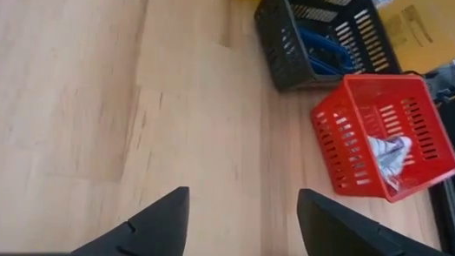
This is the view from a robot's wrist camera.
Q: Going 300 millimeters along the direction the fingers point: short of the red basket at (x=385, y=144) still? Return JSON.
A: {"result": false}
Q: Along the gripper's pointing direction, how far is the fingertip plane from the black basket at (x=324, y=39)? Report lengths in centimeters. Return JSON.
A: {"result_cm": 23.4}
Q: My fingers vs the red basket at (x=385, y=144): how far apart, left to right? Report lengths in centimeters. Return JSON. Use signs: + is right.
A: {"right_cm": 15.8}
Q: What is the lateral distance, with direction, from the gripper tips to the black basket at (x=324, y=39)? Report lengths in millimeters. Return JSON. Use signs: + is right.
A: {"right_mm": 100}
